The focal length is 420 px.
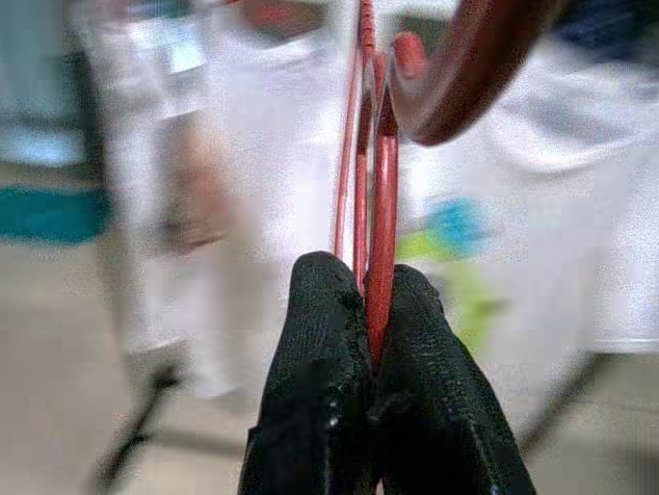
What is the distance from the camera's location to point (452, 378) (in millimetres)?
60

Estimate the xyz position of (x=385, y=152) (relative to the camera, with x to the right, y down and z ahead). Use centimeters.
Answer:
(1.0, -1.6, 7.2)

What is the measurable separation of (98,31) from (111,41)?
0.93 inches

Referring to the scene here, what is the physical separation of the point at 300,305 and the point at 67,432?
101.2 cm

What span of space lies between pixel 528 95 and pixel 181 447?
85.8cm

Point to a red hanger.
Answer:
[383,174]

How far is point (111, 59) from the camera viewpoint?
1.762 feet

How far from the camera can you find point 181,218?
46.4 centimetres

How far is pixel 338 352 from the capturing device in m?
0.06

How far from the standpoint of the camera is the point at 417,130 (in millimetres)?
61

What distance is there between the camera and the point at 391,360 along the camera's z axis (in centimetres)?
6.7

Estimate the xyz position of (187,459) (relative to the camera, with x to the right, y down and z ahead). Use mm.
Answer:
(-277, 412, 829)

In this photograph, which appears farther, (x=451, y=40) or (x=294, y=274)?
(x=294, y=274)

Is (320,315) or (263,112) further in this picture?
(263,112)

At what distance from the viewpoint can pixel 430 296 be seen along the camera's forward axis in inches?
3.05

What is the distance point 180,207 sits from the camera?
457 millimetres

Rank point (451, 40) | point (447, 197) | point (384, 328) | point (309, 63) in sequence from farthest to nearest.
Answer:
point (447, 197), point (309, 63), point (384, 328), point (451, 40)

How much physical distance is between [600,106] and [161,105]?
47.2 cm
